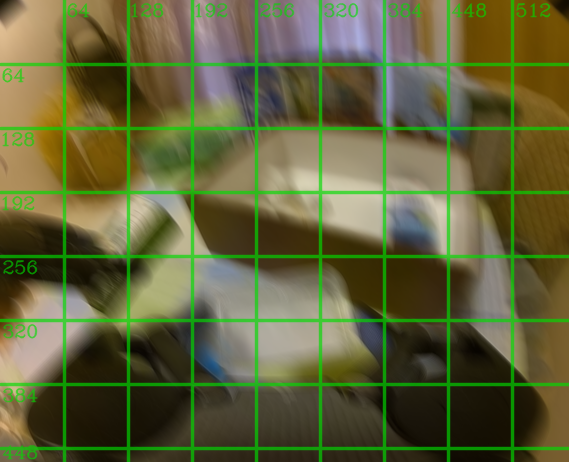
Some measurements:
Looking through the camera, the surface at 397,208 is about 352 millimetres away.
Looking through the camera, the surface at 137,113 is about 1070 millimetres away.
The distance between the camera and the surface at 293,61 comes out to 387 millimetres.
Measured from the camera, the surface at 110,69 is 1318 millimetres away.
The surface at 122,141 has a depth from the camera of 1015 millimetres.
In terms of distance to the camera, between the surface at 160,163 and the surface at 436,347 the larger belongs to the surface at 160,163.
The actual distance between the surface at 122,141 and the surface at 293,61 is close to 1010 millimetres.
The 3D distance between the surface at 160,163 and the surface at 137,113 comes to 805 millimetres.
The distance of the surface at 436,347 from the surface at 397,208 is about 307 millimetres.
